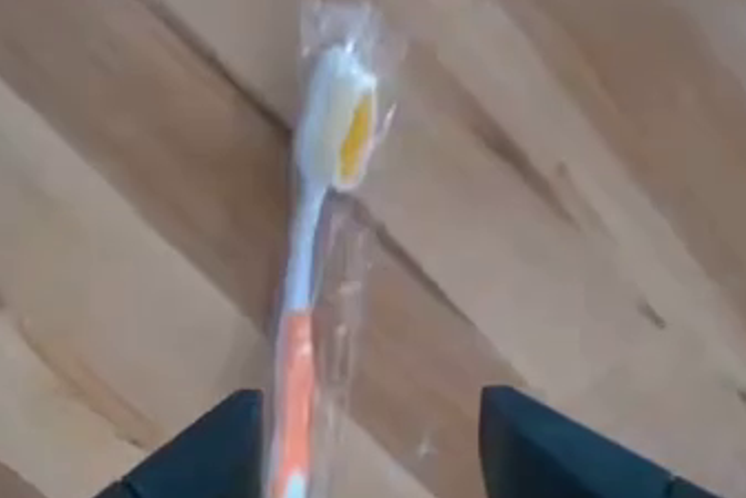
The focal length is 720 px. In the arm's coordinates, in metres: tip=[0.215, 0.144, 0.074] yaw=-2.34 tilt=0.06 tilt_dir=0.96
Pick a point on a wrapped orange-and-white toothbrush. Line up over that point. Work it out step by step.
Wrapped orange-and-white toothbrush: at (302, 302)
Where the gripper would land: (377, 250)
Gap right in the picture ≈ -0.019 m
Gap up in the picture ≈ -0.013 m
Picture right, in the arm's axes = (cos(yaw), sin(yaw)) = (cos(-2.34), sin(-2.34)) = (-0.696, -0.718)
Picture up, in the arm's axes = (-sin(yaw), cos(yaw)) = (0.718, -0.696)
Move = gap right * picture right + gap up * picture up = -0.019 * (-0.696, -0.718) + (-0.013) * (0.718, -0.696) = (0.004, 0.023) m
Target = tip + move = (0.215, 0.144) + (0.004, 0.023) = (0.219, 0.167) m
Length of the move = sqrt(0.004^2 + 0.023^2) = 0.023 m
Lined up before the move (within 0.02 m)? 0.023 >= 0.02, so no
